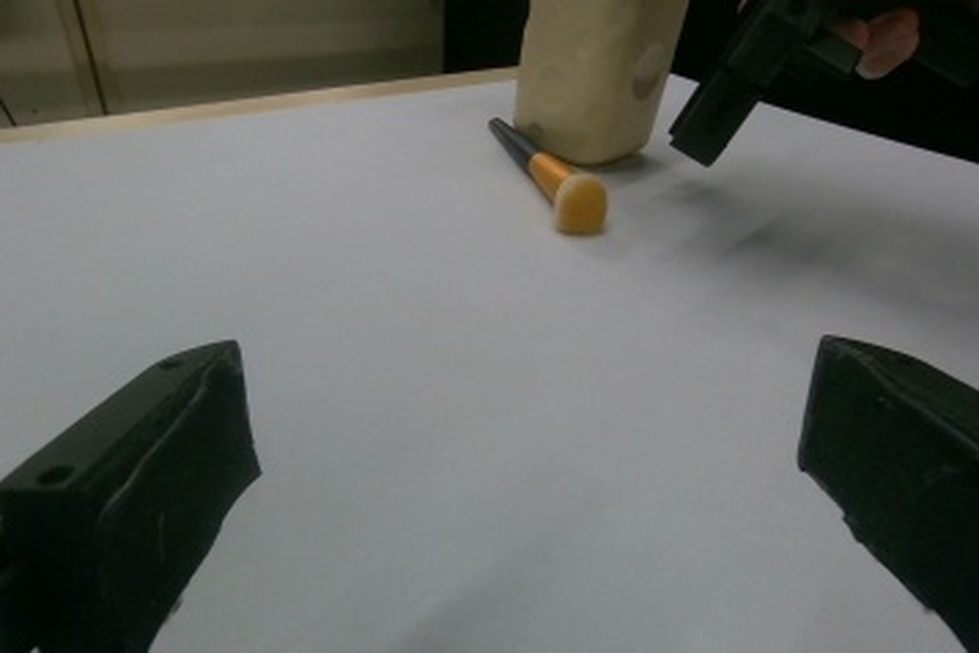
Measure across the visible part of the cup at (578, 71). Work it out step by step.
Physical size ≈ 9.7 cm
Endpoints: (519, 61), (662, 85)
Size in pixels = √((662 − 519)² + (85 − 61)²) = 145 px
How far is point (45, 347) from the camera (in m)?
0.214
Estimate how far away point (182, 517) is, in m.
0.073
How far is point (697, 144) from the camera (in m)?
0.287
